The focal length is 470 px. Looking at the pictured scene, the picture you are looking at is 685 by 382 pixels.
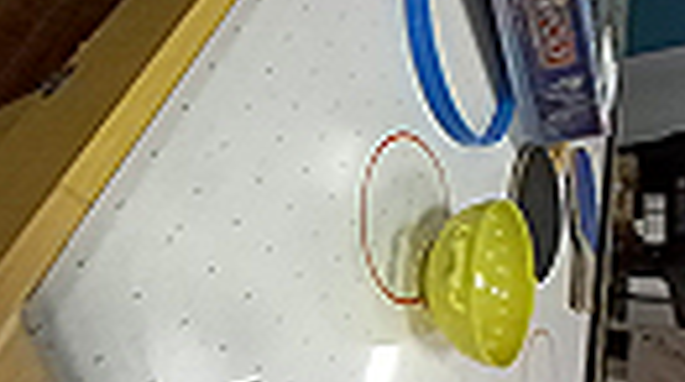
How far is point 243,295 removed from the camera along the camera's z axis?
224 millimetres

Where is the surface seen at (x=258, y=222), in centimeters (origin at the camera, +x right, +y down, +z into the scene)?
(-4.2, 1.6, 23.5)

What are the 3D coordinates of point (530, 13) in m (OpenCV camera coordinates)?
(0.159, -0.150, 0.410)

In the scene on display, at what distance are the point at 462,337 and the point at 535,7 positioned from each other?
0.280 m

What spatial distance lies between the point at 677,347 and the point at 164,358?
6.966 ft

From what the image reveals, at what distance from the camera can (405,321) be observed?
334 mm

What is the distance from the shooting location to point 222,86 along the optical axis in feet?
0.729

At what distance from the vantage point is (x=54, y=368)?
6.26 inches

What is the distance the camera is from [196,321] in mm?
203

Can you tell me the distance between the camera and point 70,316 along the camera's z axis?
16.4 cm

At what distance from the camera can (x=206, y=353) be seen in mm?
206

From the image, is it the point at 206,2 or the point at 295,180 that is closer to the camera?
the point at 206,2

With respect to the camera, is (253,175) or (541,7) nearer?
(253,175)

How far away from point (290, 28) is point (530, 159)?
1.190 feet

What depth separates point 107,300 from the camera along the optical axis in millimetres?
174

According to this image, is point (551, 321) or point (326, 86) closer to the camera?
point (326, 86)

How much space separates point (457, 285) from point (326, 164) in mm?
107

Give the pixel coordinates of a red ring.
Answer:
(394, 154)
